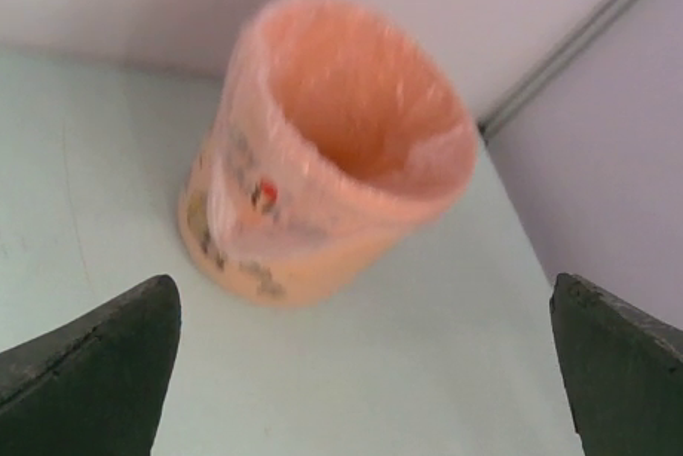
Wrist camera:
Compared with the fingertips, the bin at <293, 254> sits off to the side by 2.7 in to the left.
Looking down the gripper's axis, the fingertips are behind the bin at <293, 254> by 10.1 in.
